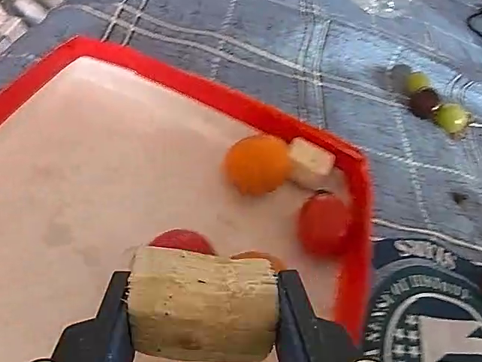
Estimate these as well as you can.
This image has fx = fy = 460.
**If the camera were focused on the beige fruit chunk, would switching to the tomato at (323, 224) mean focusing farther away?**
yes

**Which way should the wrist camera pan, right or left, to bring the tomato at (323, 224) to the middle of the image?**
right

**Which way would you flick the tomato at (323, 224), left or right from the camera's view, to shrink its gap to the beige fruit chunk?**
left

